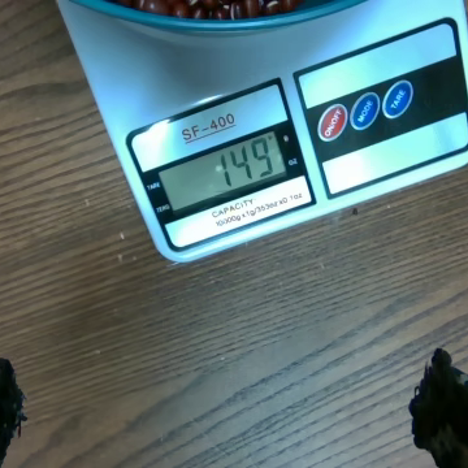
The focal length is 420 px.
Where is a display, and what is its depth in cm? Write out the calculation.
Location: (234, 168)
Edges: (165, 190), (280, 152)
Span in pixels = √((280 - 165)² + (190 - 152)²) = 121 px
True span ≈ 5.2 cm
Distance from the camera = focal length · true span / span in pixels = 420 · 5.2 / 121 = 18.0 cm
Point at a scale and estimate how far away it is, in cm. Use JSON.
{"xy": [274, 124], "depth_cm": 17.7}
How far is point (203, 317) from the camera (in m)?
0.213
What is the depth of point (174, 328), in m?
0.214
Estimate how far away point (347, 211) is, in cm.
20.4
